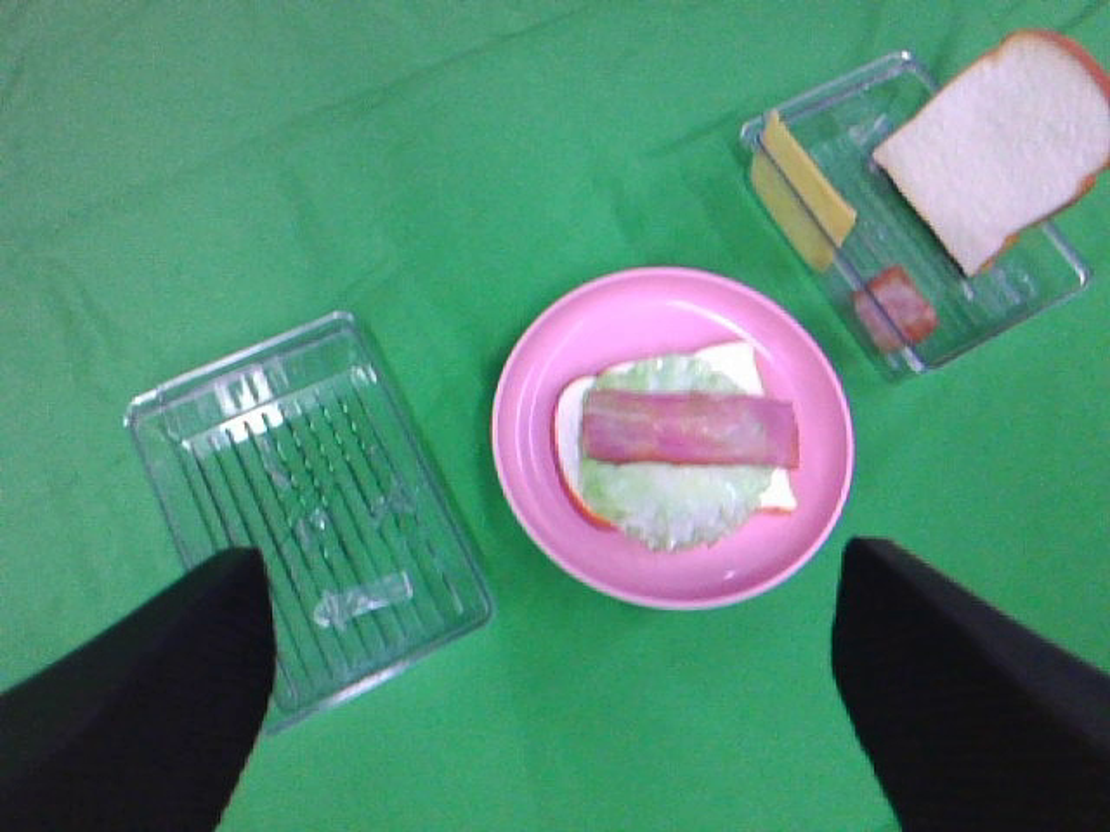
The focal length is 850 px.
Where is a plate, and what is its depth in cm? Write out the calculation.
Location: (637, 312)
Edges: (493, 438), (852, 438)
Apparent size = 852 - 493 = 359 px
Physical size ~ 20.9 cm
Distance = focal length * physical size / apparent size = 850 * 20.9 / 359 = 49.5 cm
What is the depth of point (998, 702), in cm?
8.3
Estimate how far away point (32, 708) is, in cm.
7.8
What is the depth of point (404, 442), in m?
0.514
